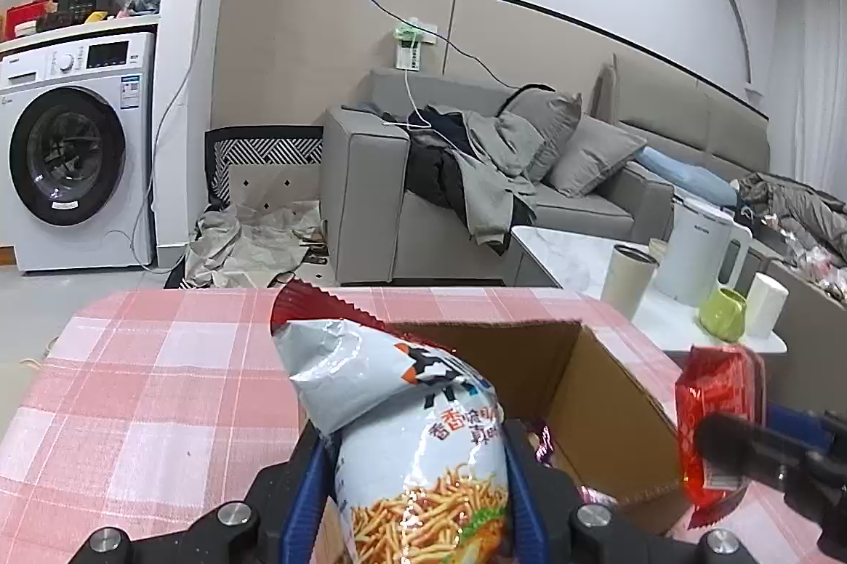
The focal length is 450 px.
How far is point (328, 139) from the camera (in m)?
2.011
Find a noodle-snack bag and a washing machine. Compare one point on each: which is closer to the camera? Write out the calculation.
Noodle-snack bag: at (412, 420), depth ≈ 10.4 cm
Washing machine: at (77, 102), depth ≈ 131.9 cm
Compare the depths: 10.4 < 131.9
Closer: noodle-snack bag
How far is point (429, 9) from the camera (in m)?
2.028
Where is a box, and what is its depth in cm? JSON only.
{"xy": [554, 373], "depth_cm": 38.9}
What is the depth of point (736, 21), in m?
2.264
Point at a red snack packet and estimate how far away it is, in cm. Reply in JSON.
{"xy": [719, 377], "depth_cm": 14.2}
